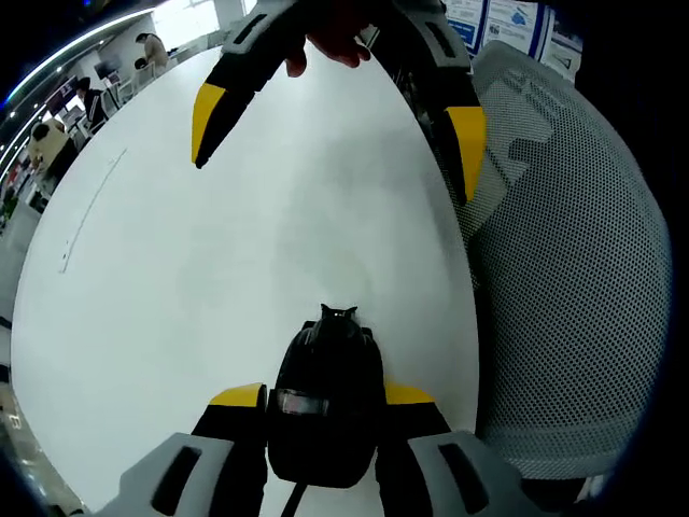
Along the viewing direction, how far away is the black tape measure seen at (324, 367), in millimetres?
Its depth is about 83 millimetres.
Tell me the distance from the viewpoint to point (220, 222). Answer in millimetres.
Its depth is about 202 millimetres.
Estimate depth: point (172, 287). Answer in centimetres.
Point (172, 287) sits about 17.9 centimetres away.
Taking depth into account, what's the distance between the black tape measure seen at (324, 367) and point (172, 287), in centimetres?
I get 18.0 centimetres.
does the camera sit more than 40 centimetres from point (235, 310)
no
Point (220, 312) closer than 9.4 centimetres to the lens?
no
